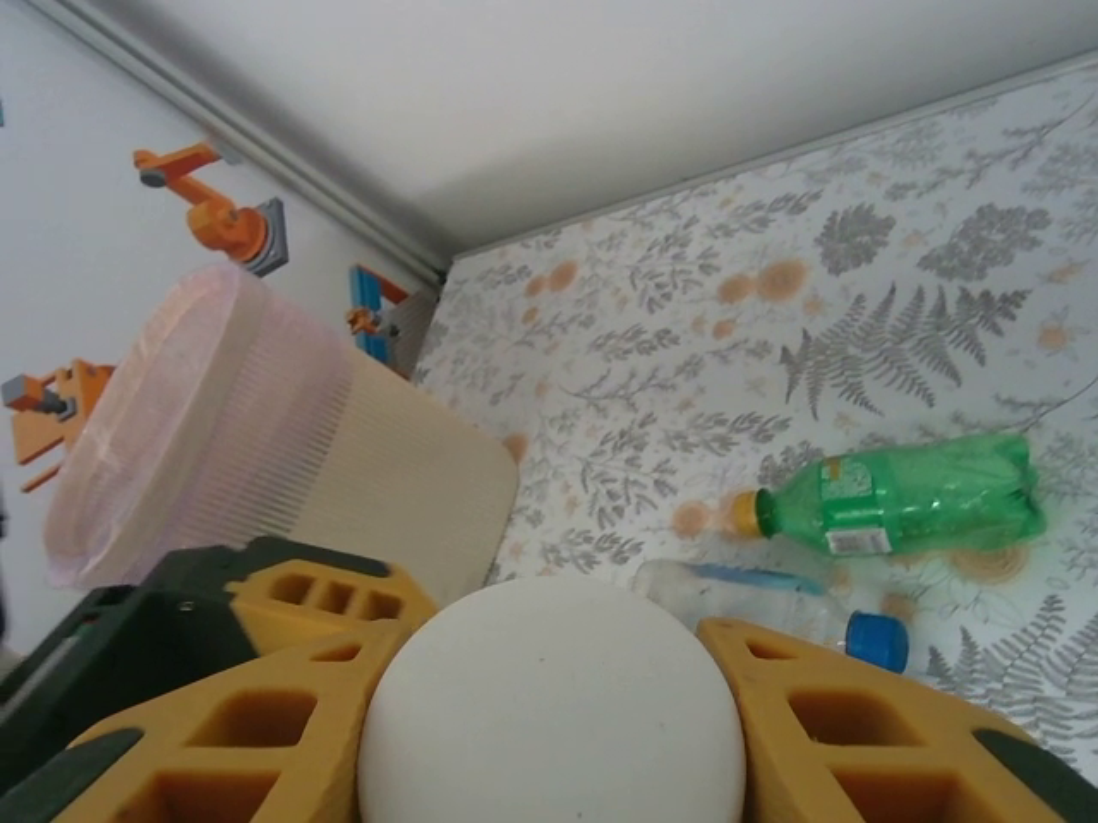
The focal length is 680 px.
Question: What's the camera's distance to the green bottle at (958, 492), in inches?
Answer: About 13.2 in.

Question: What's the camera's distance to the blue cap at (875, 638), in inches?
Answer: About 13.5 in.

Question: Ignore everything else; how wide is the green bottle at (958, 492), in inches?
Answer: About 2.2 in.

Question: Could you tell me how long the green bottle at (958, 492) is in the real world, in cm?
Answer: About 15.9 cm.

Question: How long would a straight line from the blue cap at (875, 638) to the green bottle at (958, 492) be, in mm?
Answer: About 85 mm.

